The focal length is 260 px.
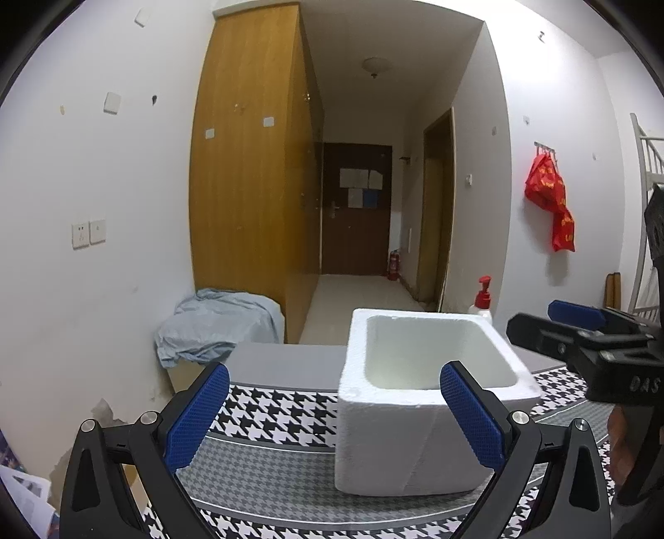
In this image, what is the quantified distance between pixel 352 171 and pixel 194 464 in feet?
12.710

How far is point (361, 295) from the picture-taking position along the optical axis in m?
3.117

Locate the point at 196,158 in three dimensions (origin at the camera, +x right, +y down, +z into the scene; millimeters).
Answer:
(-798, -756, 1191)

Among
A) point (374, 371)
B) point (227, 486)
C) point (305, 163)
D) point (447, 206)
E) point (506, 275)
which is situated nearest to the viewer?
point (227, 486)

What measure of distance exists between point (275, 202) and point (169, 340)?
0.879 meters

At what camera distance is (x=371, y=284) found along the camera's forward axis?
354.8 centimetres

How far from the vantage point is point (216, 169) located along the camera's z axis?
1216 mm

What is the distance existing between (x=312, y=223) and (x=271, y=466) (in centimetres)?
263.1

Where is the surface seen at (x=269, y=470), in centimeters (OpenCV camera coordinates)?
(-7.8, 22.2, 24.7)

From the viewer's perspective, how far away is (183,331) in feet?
3.413

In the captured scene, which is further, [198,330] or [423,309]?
[423,309]

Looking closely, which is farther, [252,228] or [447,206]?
[447,206]

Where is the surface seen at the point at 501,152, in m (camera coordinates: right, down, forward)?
(1.008, -0.817, 1.133)

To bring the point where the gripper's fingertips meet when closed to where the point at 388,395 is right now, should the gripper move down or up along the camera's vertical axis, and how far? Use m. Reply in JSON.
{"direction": "down", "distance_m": 0.044}

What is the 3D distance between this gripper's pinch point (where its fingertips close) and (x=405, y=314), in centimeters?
20.3

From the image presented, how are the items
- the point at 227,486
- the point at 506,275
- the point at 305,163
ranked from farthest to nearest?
the point at 305,163, the point at 506,275, the point at 227,486

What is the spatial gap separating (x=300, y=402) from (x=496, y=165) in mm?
1657

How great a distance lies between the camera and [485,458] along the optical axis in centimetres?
6.1

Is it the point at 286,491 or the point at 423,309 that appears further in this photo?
the point at 423,309

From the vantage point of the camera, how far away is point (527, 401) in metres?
0.147

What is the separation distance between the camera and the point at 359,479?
0.658 ft

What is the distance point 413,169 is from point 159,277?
3044 mm

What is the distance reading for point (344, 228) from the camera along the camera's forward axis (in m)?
3.799

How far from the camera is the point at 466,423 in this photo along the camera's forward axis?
80mm

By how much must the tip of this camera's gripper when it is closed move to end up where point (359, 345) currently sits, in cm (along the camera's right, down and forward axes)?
(2.5, 2.0, 11.2)

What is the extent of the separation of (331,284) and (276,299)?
2077 mm

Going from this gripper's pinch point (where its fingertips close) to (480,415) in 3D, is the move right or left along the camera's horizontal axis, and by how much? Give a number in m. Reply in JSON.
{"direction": "right", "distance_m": 0.052}
